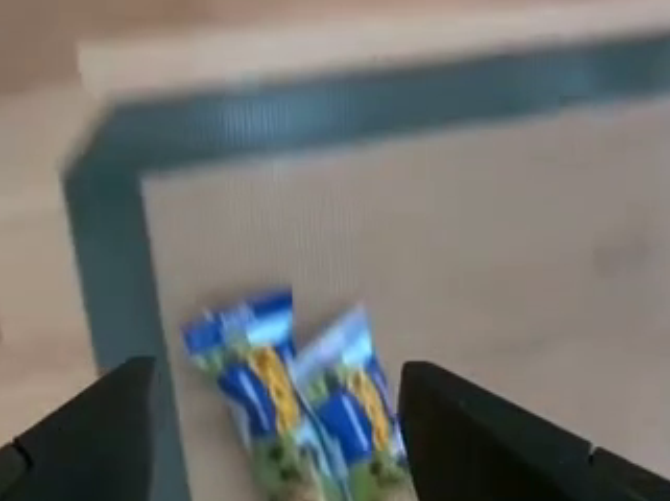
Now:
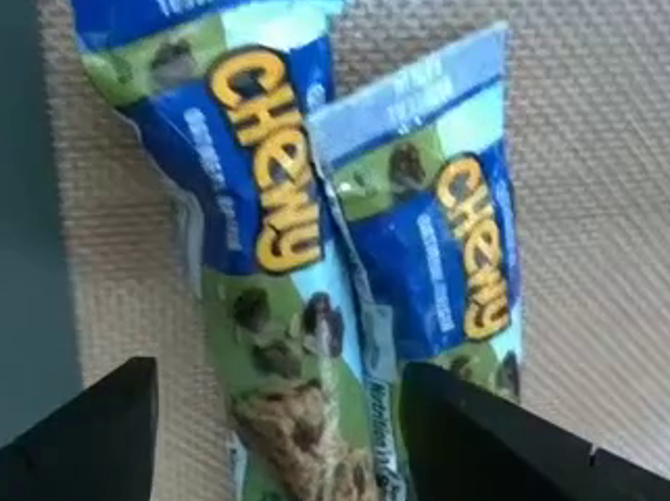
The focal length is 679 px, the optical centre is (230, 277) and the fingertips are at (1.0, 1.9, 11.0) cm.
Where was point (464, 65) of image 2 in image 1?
[347, 327]
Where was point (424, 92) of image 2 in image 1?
[333, 344]
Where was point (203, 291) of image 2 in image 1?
[252, 448]
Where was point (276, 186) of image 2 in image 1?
[279, 398]
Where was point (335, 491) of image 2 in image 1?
out of view
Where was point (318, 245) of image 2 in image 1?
[300, 417]
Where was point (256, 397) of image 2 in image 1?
[282, 493]
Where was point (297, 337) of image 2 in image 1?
[298, 460]
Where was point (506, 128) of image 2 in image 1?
[373, 350]
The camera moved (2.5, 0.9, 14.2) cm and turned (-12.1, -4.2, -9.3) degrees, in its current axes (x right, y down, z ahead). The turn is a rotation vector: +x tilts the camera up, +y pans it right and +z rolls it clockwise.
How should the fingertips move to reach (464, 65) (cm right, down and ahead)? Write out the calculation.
In image 1: (347, 327)
Lens distortion: small
With the camera's turn undone = (347, 327) rotated by (12.1, 4.2, 9.3) degrees = (401, 206)
Shift in y = 206 - 65 = 141 px
Pixels from centre = 206 - 277 = -71 px
Depth = (focal length * move down - pixels from centre * move ahead) / shift = (679 * 0.9 - (-71) * 14.2) / 141 = (611.1 - (-1008.2)) / 141 = 1619.3 / 141 = 11.5 cm
Right of the camera = (x - centre x) * depth / focal length = (464 - 230) * 11.5 / 679 = 4.0 cm
Down from the camera = (y - centre y) * depth / focal length = (65 - 277) * 11.5 / 679 = -3.6 cm
From the fingertips = (right, down, depth) - fingertips = (4.0, -3.6, 11.5) - (1.0, 1.9, 11.0) = (3.0, -5.5, 0.5) cm
If I closed now, would that point be between the fingertips? no
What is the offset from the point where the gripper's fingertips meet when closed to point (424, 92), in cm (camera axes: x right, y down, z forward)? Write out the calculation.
In image 1: (333, 344)
Lens distortion: small
With the camera's turn undone = (333, 344) rotated by (12.1, 4.2, 9.3) degrees = (384, 221)
Shift in y = 221 - 92 = 129 px
Pixels from centre = 221 - 277 = -56 px
Depth = (focal length * move down - pixels from centre * move ahead) / shift = (679 * 0.9 - (-56) * 14.2) / 129 = (611.1 - (-795.2)) / 129 = 1406.3 / 129 = 10.9 cm
Right of the camera = (x - centre x) * depth / focal length = (424 - 230) * 10.9 / 679 = 3.1 cm
Down from the camera = (y - centre y) * depth / focal length = (92 - 277) * 10.9 / 679 = -3.0 cm
From the fingertips = (right, down, depth) - fingertips = (3.1, -3.0, 10.9) - (1.0, 1.9, 11.0) = (2.1, -4.9, -0.1) cm
If I closed now, would that point be between the fingertips? no
